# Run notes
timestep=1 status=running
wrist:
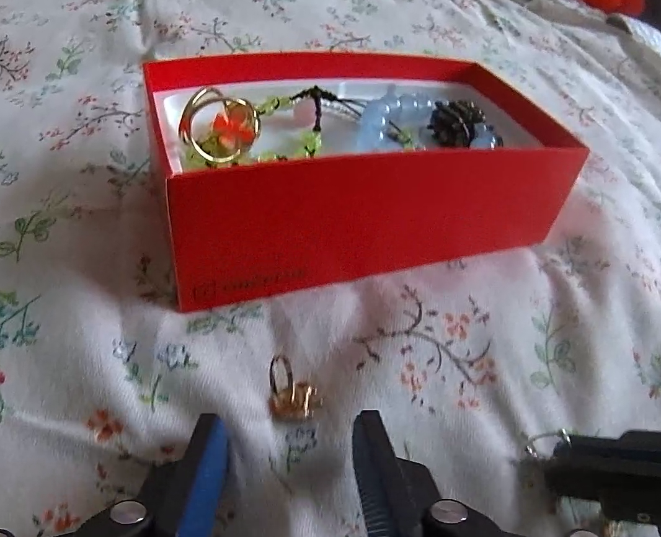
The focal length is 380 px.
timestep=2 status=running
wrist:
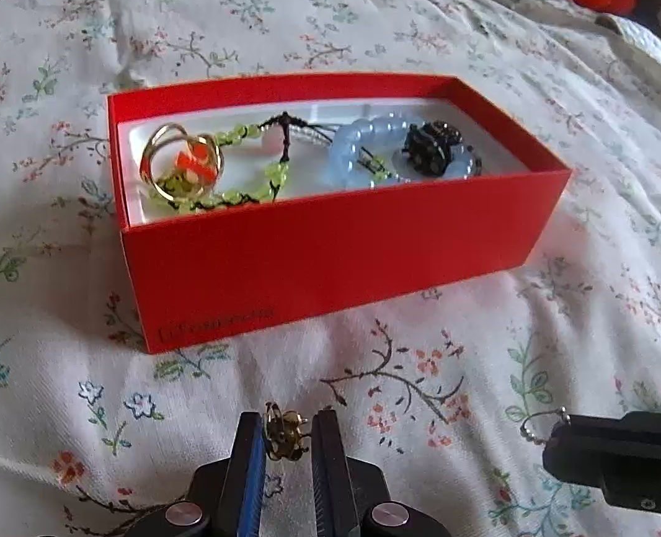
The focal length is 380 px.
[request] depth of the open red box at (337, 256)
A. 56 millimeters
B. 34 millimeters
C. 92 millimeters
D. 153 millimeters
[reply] D. 153 millimeters
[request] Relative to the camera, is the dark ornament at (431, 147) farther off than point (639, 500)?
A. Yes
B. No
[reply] A. Yes
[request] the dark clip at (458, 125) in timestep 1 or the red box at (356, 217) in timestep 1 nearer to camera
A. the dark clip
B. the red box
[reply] B. the red box
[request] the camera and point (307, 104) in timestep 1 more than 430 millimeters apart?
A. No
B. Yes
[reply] A. No
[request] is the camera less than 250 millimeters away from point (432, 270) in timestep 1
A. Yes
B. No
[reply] A. Yes
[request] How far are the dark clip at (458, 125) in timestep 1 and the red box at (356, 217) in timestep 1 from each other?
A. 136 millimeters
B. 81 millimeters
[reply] B. 81 millimeters
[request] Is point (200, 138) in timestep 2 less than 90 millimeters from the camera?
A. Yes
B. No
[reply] B. No
